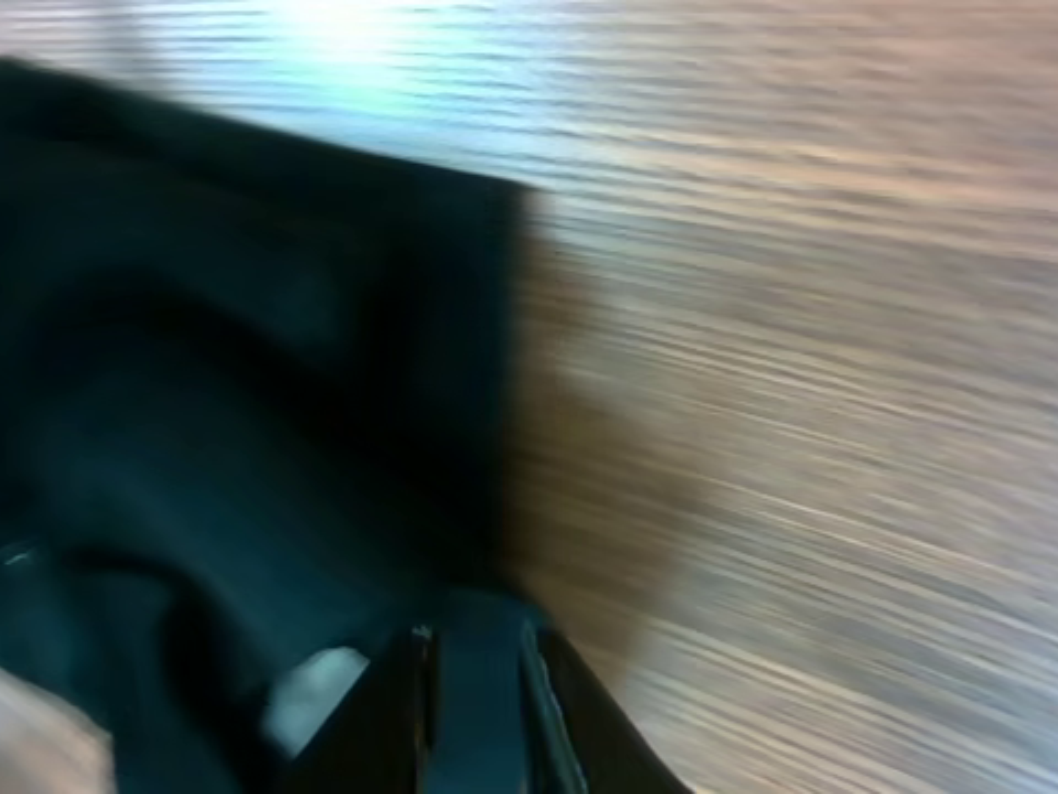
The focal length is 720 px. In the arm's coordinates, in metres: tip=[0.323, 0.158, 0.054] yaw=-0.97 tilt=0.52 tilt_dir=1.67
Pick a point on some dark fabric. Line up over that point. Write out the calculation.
Dark fabric: pixel (173, 294)
Spot straight below the gripper: (617, 510)
Error right in the picture ≈ -0.104 m
Error up in the picture ≈ 0.043 m
Picture right, in the arm's axes = (cos(yaw), sin(yaw)) = (cos(-0.97), sin(-0.97)) = (0.565, -0.825)
Picture up, in the arm's axes = (-sin(yaw), cos(yaw)) = (0.825, 0.565)
Move = error right * picture right + error up * picture up = -0.104 * (0.565, -0.825) + 0.043 * (0.825, 0.565) = (-0.023, 0.110) m
Goal = tip + move = (0.323, 0.158) + (-0.023, 0.110) = (0.300, 0.268) m
Distance to move = sqrt((-0.023)^2 + 0.110^2) = 0.112 m
Lined up before moving (within 0.02 m)? 0.112 >= 0.02, so no
